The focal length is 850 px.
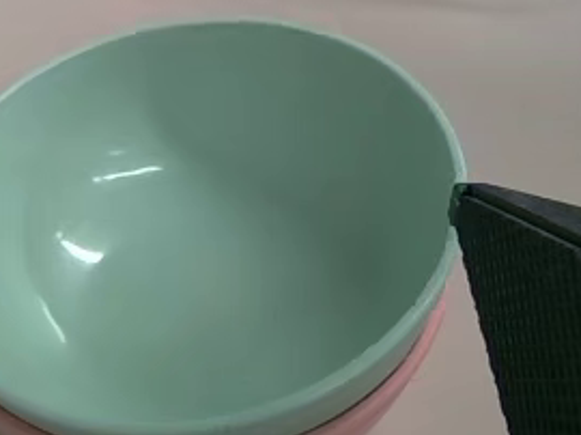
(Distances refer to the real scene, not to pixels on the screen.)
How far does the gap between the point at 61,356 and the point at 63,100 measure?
2.83 inches

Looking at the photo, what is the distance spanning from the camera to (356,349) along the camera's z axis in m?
0.22

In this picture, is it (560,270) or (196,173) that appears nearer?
(560,270)

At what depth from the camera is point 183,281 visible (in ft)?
0.80

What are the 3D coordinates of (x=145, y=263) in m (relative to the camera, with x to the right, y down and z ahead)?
(-0.042, 0.013, 0.246)

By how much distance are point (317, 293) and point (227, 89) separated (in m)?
0.07

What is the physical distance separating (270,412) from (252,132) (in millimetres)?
113

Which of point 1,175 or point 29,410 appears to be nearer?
point 29,410

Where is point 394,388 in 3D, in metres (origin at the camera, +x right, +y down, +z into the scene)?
(0.020, 0.034, 0.181)

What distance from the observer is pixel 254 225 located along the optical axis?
0.829ft

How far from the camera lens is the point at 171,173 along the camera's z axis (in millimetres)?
255

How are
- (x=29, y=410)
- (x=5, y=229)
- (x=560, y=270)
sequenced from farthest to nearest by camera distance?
(x=5, y=229)
(x=29, y=410)
(x=560, y=270)

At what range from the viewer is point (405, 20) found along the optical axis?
36.2 cm

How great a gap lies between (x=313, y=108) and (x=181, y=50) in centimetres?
4.2

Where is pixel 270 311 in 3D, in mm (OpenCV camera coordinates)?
(-6, 25, 239)

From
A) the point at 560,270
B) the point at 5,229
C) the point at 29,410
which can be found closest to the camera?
the point at 560,270

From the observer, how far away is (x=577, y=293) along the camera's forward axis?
8.1 cm

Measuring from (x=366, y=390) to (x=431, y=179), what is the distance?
0.06 m

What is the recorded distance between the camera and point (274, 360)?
22.7 cm

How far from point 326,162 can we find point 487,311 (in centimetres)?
14.3

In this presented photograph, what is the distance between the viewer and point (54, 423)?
0.16 m

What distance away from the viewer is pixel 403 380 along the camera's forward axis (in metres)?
0.18

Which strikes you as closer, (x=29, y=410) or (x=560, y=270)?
(x=560, y=270)
